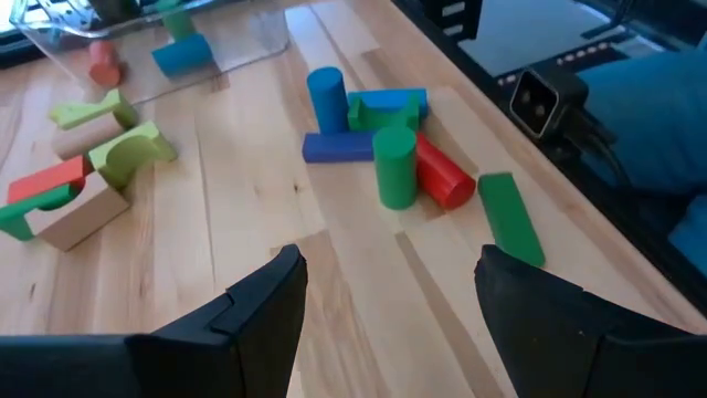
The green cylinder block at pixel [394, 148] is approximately twenty-six millimetres in width.
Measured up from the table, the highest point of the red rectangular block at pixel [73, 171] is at thirty-one millimetres.
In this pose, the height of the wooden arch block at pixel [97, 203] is thirty millimetres.
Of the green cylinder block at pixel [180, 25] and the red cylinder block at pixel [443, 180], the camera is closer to the red cylinder block.
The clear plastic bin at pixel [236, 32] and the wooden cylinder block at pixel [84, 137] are one hundred eighty-eight millimetres apart.
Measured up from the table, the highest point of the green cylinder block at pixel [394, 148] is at fifty-nine millimetres.
